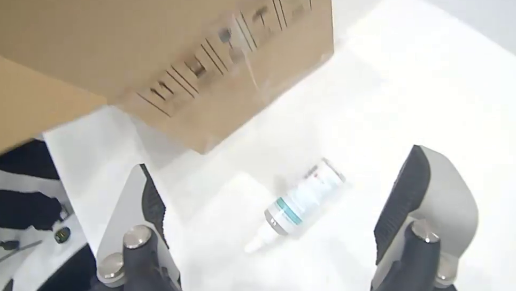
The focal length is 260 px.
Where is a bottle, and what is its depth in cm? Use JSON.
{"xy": [286, 215], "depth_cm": 28.1}
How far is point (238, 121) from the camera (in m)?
0.347
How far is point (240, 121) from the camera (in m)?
0.350
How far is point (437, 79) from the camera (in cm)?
32.9
